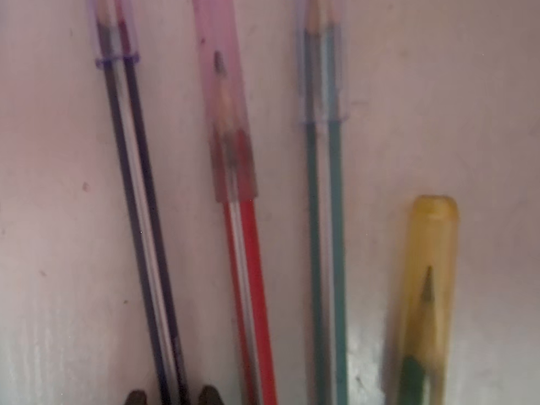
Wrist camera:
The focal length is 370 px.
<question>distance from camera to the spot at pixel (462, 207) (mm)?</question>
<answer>Somewhere near 98 millimetres.</answer>
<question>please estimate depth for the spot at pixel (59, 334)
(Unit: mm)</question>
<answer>I'd estimate 90 millimetres.</answer>
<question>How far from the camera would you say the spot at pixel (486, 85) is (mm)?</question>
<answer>Estimated at 95 millimetres.</answer>
